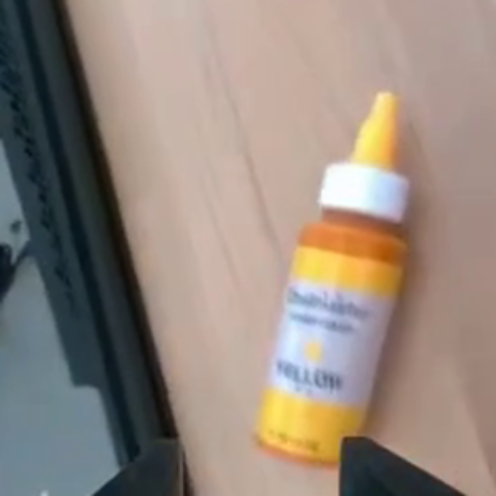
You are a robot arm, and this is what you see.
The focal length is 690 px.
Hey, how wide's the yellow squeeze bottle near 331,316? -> roughly 3.4 cm
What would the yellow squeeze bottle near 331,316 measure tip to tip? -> close to 11.6 cm
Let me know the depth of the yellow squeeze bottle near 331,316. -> It's roughly 20.4 cm from the lens.
